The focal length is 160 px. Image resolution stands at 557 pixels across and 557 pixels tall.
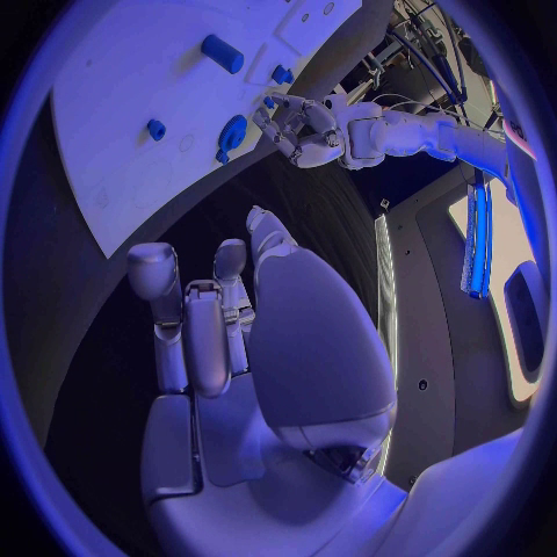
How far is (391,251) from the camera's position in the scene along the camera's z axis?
2146 millimetres

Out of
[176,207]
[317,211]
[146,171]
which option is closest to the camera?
[146,171]

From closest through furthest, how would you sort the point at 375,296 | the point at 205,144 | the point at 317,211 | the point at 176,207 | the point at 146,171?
the point at 146,171 < the point at 205,144 < the point at 176,207 < the point at 317,211 < the point at 375,296

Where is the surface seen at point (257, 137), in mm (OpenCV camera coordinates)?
(-45, -290, 340)

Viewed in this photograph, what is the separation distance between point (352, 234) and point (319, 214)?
2.350 ft

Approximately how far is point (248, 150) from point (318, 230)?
0.958 meters

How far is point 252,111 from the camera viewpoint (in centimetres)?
22.9

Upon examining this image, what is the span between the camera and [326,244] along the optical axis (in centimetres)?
127.0

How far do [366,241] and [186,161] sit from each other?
8.044ft

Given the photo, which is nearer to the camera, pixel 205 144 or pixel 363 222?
pixel 205 144

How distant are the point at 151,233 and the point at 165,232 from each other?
3.9 centimetres

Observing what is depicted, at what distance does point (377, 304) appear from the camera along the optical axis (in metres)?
1.970

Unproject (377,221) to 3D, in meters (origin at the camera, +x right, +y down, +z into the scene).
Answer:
(2.127, -0.943, 2.738)

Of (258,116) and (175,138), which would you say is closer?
(175,138)

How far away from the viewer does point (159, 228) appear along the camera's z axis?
10.38 inches

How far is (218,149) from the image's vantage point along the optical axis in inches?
9.48

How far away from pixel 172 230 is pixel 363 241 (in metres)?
2.310

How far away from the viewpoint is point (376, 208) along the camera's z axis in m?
2.684

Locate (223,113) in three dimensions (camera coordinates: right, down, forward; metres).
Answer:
(-0.076, -0.195, 0.175)

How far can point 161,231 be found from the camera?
27.4cm

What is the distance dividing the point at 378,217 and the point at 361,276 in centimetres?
184.2

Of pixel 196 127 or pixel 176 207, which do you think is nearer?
pixel 196 127

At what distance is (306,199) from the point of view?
1209 millimetres
